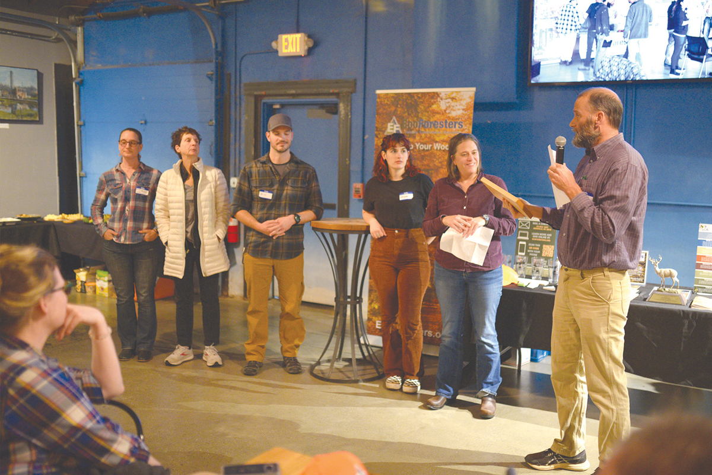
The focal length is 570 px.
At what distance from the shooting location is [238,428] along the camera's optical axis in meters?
3.14

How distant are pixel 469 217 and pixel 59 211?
20.7 ft

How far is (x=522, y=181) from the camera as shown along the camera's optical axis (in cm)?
461

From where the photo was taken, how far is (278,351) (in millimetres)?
4562

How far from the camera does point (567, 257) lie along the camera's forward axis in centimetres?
252

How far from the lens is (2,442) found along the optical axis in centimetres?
124

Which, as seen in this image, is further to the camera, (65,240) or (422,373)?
(65,240)

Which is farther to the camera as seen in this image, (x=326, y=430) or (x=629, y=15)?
(x=629, y=15)

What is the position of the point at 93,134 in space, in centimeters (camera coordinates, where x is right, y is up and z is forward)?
(-340, 133, 736)

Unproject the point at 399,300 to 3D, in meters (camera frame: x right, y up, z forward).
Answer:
(0.28, -0.41, 3.70)

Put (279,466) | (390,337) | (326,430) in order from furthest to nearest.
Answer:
(390,337)
(326,430)
(279,466)

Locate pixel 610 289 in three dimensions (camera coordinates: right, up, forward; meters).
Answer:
(1.07, -0.22, 2.39)

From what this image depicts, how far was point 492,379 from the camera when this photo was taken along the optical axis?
3.40 metres

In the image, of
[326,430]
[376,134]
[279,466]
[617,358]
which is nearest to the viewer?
[279,466]

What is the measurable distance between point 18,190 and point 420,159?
17.9ft

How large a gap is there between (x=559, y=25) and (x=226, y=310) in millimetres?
4086

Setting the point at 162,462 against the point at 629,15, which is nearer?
the point at 162,462

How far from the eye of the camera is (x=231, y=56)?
6.31 m

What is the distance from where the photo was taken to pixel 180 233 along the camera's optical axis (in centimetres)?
408

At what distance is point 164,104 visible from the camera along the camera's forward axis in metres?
6.74

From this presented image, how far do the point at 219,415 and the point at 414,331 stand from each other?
1.30 metres

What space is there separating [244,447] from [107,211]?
17.5 feet

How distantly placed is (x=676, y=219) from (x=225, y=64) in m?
4.76
